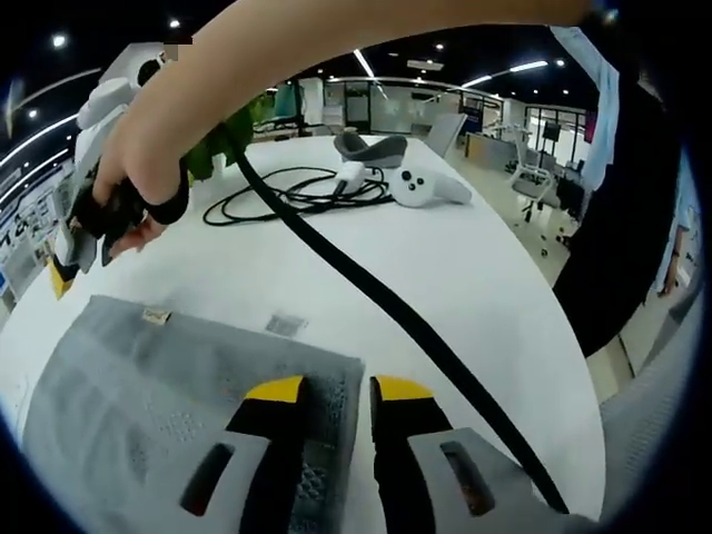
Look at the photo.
Distance between the spot at (213, 105) and the grey towel at (168, 389) please
Reply in plain English.
My estimate is 165 mm.
Give the depth of the spot at (465, 110) relative to the camera. Reply in plain English.
Roughly 4771 mm.
Does the white controller at (428, 189) or the grey towel at (168, 389) sit farther from the camera? Reply in plain English.
The white controller is deeper.
Of the two, the spot at (472, 164) and the little label at (154, 316), which is closest to the camera? Reply in plain English.
Looks like the little label at (154, 316).
Estimate the true distance between the white controller at (428, 189) and the little label at (154, 316). Reply in plain English.
362 mm or so.
Could you estimate how far the spot at (190, 211) is from the camera? Reply in plain English.
I'd estimate 355 mm.
Give me the depth of the spot at (540, 334). Reply in plain English.
Roughly 139 mm.
